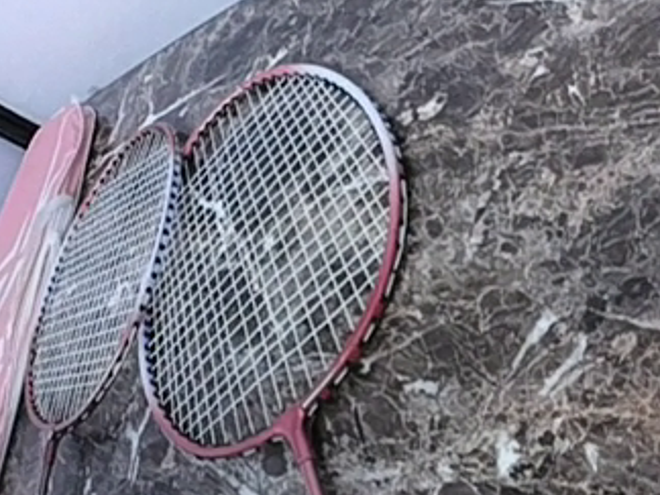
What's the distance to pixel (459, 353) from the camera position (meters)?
0.25

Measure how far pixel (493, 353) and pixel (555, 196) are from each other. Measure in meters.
0.06

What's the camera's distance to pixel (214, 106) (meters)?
0.48

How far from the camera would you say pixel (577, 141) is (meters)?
0.25

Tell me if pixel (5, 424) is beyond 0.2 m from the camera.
yes

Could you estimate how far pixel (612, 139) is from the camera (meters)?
0.24

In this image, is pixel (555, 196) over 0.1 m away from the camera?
yes

